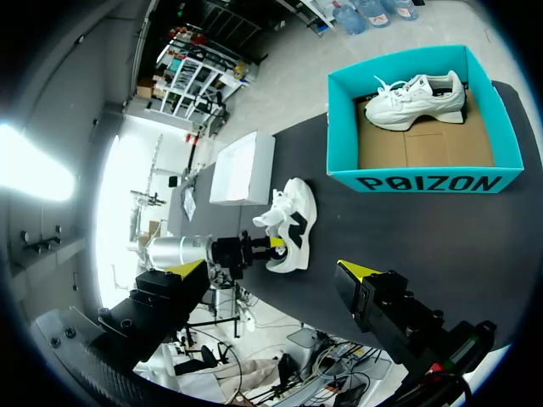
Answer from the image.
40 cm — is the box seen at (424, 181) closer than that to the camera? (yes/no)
Yes
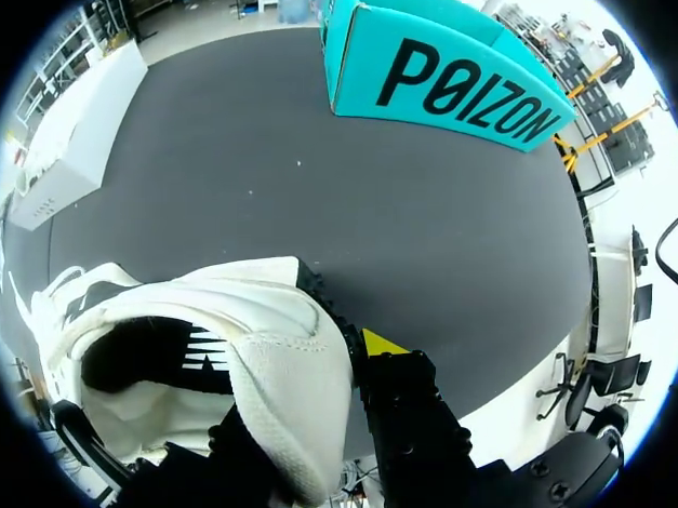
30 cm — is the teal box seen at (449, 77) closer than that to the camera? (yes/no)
Yes
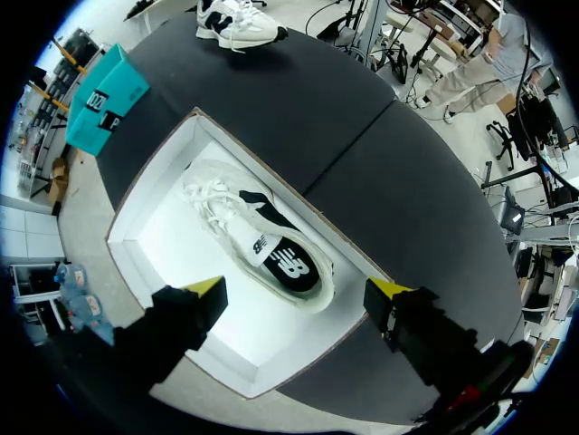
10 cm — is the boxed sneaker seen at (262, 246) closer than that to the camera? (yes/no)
No
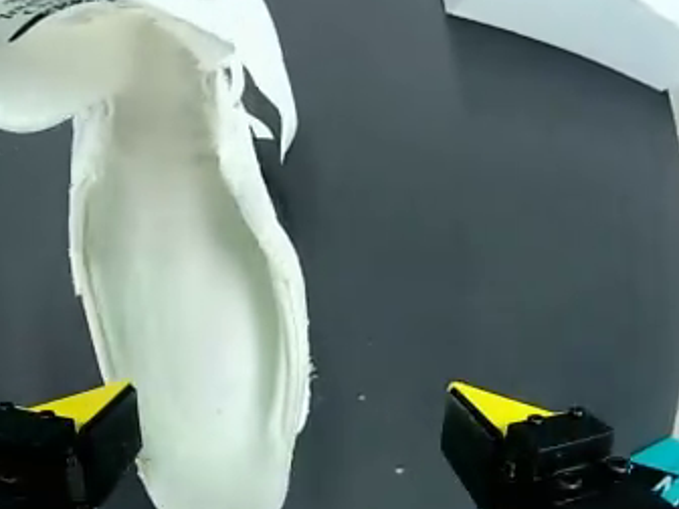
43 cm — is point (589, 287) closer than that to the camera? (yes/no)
Yes
